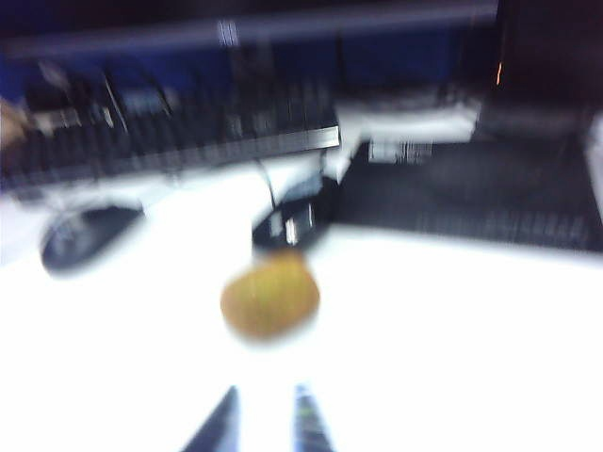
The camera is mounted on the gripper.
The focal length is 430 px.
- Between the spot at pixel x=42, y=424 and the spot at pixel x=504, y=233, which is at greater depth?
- the spot at pixel x=504, y=233
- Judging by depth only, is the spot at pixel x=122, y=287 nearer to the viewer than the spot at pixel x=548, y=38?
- yes
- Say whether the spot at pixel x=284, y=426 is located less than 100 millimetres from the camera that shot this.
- no
